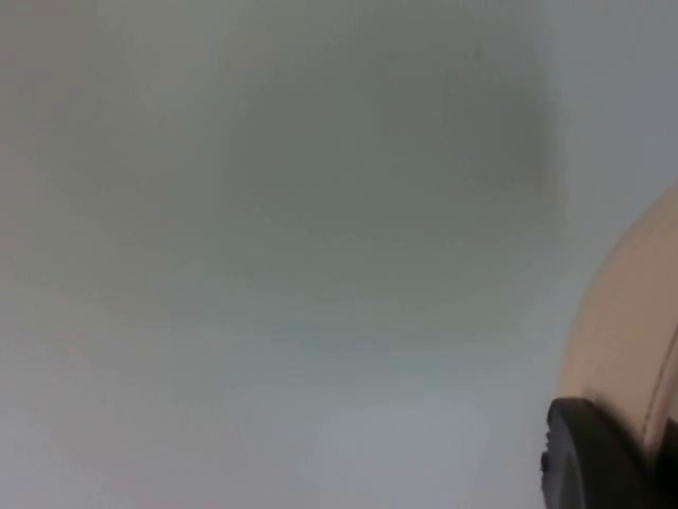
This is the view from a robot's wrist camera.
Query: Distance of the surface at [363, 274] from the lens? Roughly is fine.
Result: 28 cm
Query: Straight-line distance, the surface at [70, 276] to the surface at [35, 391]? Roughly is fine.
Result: 5 cm
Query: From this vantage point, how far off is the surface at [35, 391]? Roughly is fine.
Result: 25 cm
